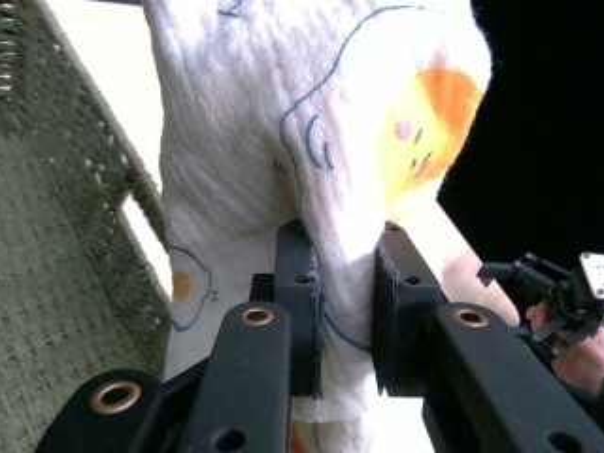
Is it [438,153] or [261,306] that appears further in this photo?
[438,153]

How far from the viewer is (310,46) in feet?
0.29

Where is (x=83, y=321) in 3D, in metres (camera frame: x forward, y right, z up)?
(0.270, -0.144, -0.063)

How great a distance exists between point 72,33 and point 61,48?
19.8 cm

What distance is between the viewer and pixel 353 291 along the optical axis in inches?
3.63

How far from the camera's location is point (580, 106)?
40.11 inches

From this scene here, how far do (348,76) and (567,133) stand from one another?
46.79 inches

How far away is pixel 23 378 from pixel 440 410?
0.26 meters

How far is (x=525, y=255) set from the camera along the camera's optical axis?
0.52 m

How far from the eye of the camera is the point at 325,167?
0.09 metres

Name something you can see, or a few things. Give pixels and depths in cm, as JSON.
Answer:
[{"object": "cloth", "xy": [308, 161], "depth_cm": 8.9}]

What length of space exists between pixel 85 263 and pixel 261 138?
245 mm

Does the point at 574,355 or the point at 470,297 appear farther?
the point at 470,297

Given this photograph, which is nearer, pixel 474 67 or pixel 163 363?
pixel 474 67

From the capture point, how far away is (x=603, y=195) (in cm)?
101.0

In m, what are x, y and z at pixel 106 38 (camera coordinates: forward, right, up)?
(0.416, -0.200, 0.192)

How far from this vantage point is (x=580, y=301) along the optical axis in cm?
44.6

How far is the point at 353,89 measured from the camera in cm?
8.7
